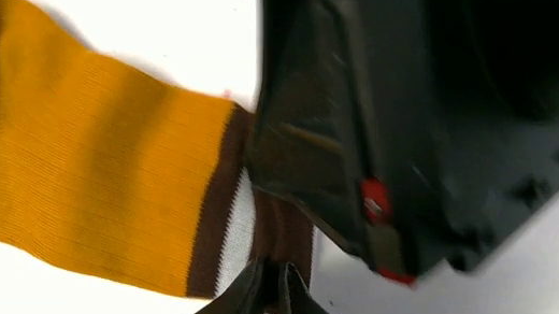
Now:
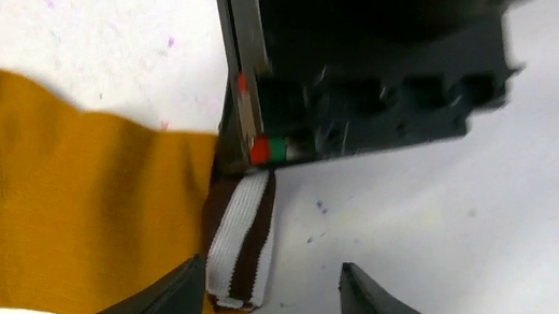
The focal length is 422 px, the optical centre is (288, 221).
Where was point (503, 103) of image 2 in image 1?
moved
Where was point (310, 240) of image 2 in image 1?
hidden
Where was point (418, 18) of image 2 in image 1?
moved
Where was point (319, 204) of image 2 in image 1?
hidden
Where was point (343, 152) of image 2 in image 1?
moved
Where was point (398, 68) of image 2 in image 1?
moved
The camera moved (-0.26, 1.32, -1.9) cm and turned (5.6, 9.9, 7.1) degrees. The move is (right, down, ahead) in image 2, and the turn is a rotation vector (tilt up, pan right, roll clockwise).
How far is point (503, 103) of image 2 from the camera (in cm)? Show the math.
Match in image 1: it moved, so can't triangulate
Depth: about 11.6 cm
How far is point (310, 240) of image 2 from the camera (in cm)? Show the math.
Match in image 1: hidden, so can't triangulate
Depth: about 19.0 cm
